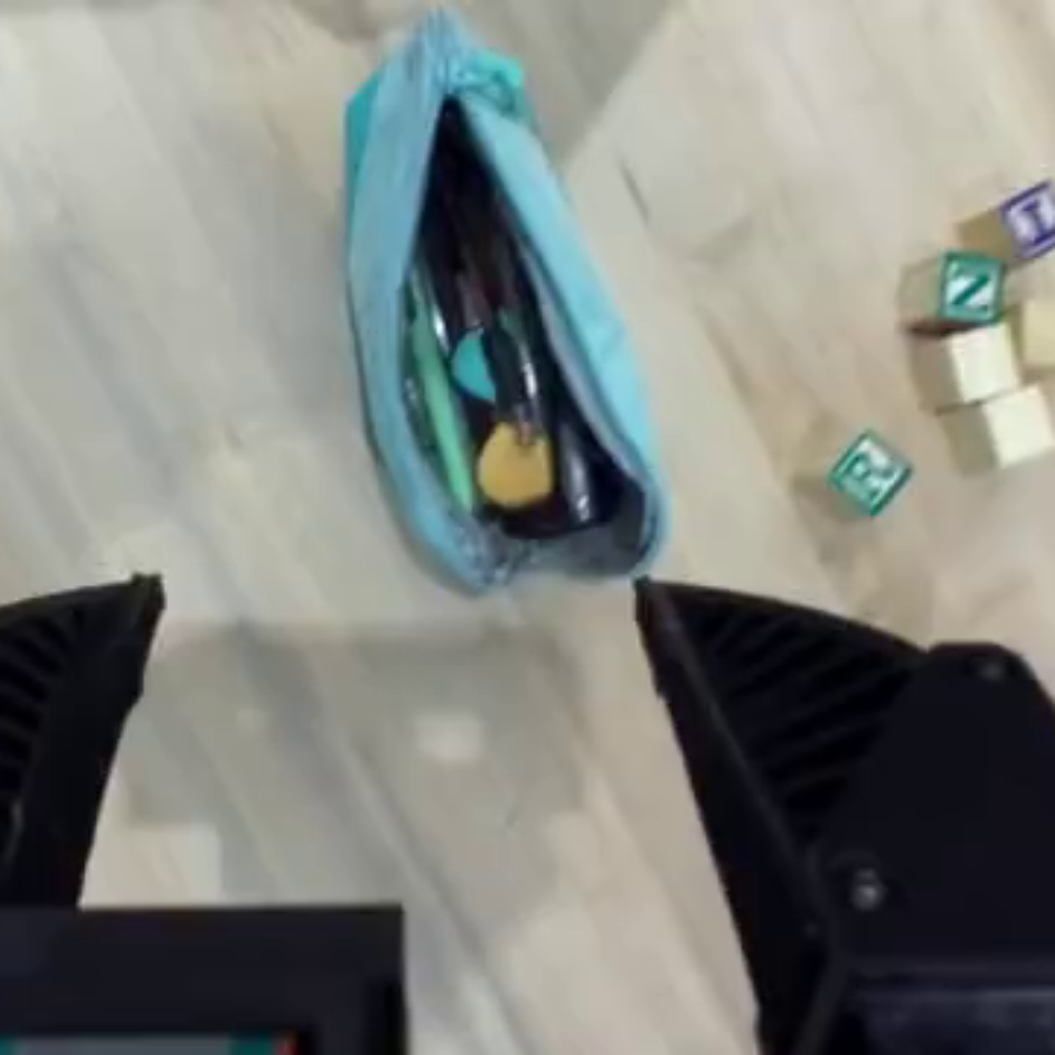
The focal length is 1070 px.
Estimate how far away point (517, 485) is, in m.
0.443
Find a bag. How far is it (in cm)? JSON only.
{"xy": [441, 92], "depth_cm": 39.3}
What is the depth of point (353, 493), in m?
0.462
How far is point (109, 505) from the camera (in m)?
0.448
